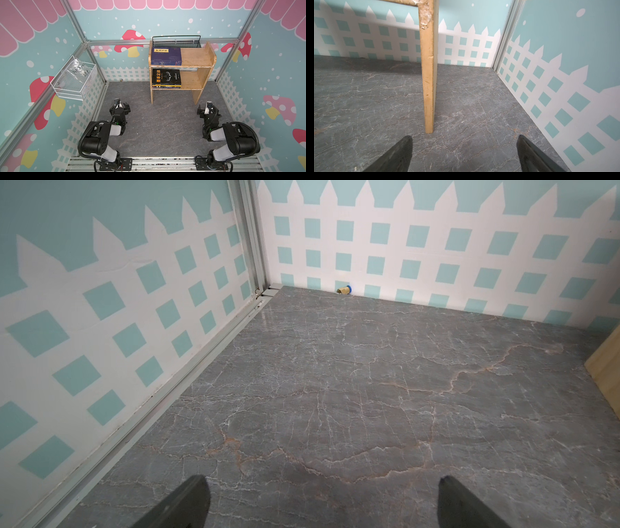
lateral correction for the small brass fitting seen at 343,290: right
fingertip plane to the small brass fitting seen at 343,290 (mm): 393
